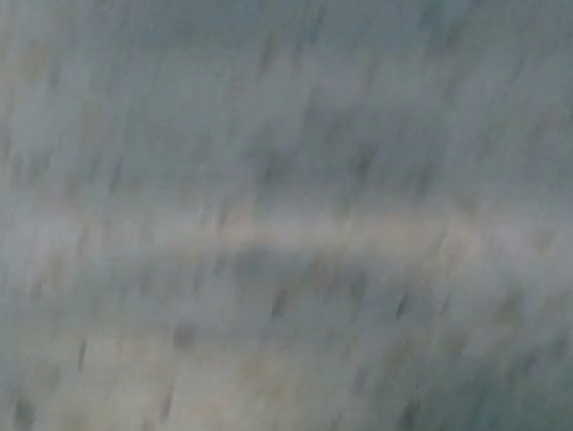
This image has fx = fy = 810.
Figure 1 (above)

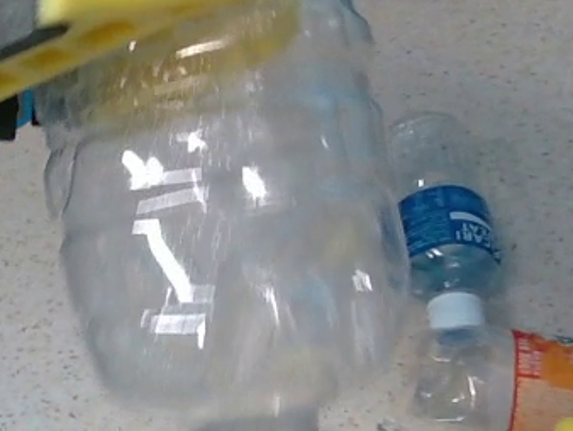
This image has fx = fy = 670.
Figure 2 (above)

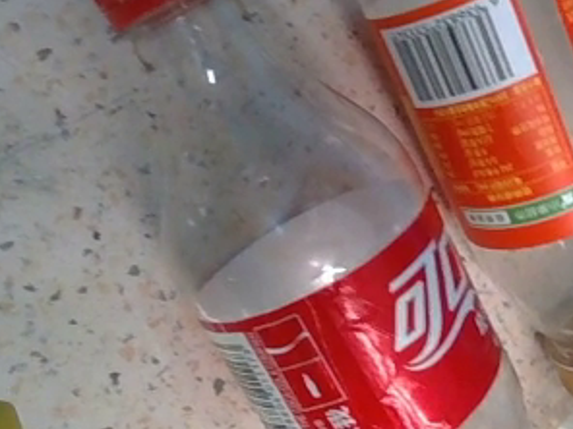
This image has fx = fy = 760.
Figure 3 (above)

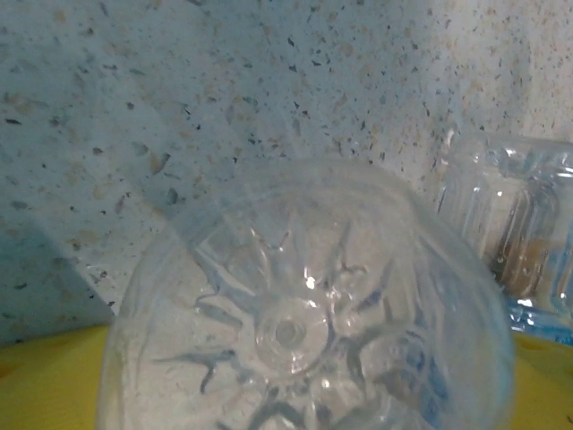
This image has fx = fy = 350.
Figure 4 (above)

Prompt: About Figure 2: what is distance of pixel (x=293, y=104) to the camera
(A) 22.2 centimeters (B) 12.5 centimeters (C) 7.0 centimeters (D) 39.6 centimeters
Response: B

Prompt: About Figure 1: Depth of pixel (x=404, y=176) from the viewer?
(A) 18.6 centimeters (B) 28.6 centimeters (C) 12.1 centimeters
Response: C

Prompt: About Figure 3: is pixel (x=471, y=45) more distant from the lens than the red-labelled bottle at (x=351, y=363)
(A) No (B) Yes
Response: B

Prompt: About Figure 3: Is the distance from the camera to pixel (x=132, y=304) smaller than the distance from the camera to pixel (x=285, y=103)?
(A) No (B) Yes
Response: A

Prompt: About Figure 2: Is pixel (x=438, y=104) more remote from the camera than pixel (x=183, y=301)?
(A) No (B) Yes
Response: B

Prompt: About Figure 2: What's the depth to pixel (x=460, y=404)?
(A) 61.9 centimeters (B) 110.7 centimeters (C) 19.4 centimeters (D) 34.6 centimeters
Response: D

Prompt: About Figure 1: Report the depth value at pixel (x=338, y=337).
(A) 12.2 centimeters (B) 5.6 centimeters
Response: A

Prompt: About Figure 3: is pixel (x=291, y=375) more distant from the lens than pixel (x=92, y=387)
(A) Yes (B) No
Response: B

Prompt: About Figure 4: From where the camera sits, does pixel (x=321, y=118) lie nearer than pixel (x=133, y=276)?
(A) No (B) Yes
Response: A

